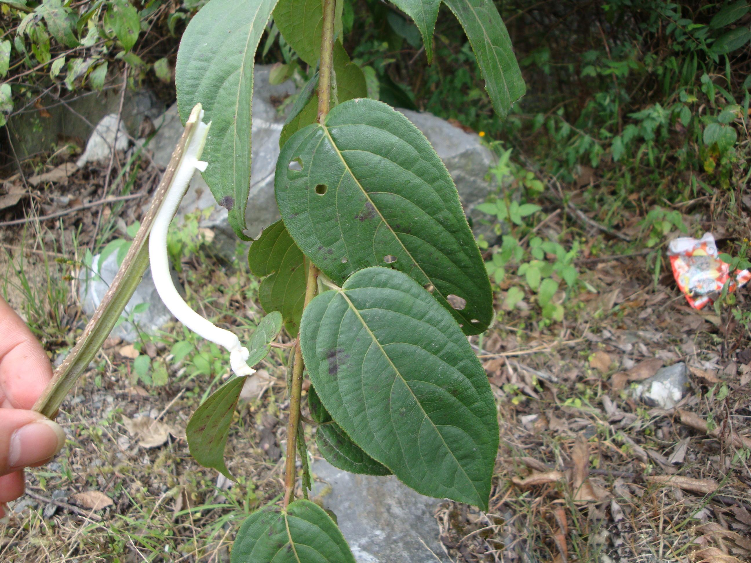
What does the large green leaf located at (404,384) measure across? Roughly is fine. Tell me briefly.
That'd be about 6 centimeters.
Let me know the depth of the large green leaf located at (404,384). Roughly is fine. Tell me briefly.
The depth is 22 centimeters.
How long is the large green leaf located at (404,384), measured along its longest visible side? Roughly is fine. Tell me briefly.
10 centimeters or so.
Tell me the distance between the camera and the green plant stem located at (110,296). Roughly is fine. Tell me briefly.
Roughly 19 centimeters from the viewpoint.
